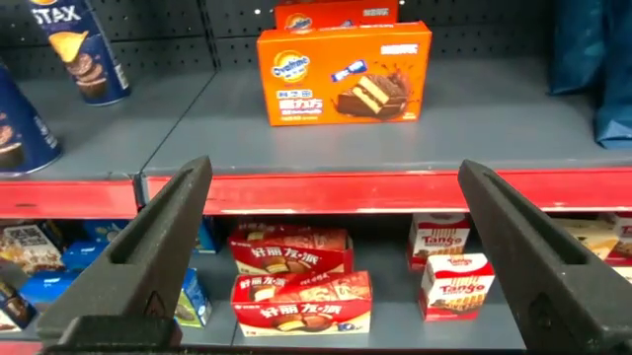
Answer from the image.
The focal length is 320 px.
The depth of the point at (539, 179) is three hundred two millimetres.
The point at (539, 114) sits three hundred seventy-two millimetres from the camera.
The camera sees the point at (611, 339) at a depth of sixty-two millimetres.
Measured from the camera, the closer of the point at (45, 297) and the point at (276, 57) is the point at (276, 57).
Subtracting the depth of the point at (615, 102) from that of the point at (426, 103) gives ninety-two millimetres.
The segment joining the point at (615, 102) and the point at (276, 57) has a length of three hundred forty-nine millimetres.
